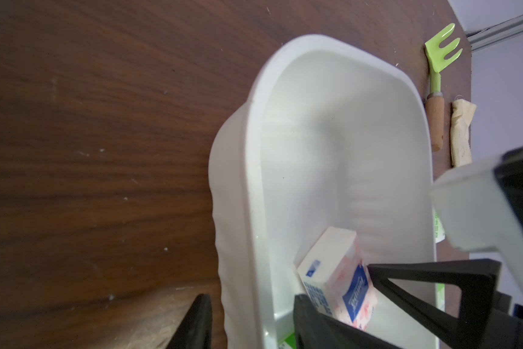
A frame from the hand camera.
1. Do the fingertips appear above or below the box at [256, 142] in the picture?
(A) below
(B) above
A
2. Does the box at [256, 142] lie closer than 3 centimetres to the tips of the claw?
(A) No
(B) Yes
A
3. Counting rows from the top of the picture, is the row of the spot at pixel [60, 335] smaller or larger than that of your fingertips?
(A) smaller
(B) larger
B
